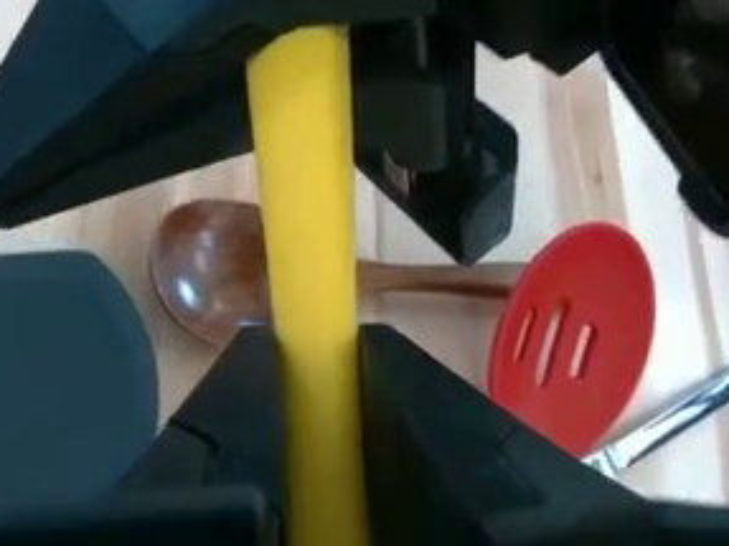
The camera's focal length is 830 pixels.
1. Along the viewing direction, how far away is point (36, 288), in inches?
9.8 in
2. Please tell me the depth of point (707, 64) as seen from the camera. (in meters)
0.121 m
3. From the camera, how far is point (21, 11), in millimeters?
317 mm
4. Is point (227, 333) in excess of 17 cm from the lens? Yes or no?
Yes
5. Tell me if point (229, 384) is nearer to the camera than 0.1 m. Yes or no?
Yes
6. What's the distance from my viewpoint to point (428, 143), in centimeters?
15.4 cm
